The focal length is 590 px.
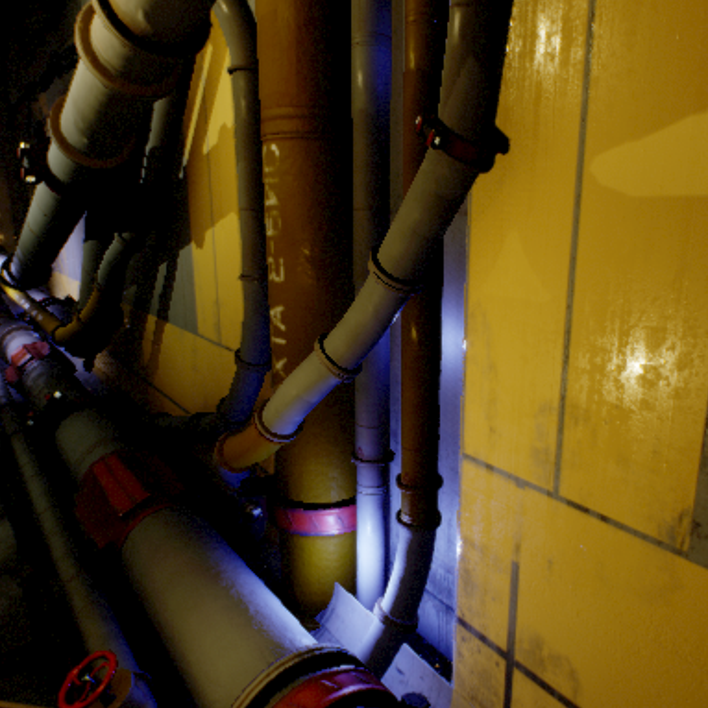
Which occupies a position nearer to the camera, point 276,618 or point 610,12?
point 610,12

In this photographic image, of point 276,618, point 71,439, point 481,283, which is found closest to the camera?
point 481,283

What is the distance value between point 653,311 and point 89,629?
4476 mm

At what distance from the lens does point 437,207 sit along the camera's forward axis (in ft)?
8.80

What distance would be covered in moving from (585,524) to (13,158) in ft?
55.9

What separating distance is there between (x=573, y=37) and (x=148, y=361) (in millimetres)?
7588

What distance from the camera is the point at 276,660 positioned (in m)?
3.29

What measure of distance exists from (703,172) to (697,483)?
3.79 feet

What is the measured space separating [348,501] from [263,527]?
153cm

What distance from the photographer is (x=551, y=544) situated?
2793mm

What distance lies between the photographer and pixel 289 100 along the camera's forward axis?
4.02m

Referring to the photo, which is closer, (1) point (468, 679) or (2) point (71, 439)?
(1) point (468, 679)

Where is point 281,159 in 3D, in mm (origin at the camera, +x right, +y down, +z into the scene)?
(-461, -1317, 4132)

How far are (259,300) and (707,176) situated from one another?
350 cm

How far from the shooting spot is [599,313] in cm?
241

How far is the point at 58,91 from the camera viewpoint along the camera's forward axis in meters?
11.6

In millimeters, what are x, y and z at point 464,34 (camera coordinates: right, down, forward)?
(452, -1265, 2325)

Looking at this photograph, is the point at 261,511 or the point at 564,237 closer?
the point at 564,237

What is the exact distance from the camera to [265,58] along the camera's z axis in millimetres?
4081

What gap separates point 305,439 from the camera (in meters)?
4.52

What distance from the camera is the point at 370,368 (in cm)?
411

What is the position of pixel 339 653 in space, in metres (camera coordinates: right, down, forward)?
(-0.06, 1.73, 3.42)

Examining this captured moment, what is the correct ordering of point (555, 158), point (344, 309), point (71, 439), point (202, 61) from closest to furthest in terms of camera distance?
point (555, 158) < point (344, 309) < point (202, 61) < point (71, 439)
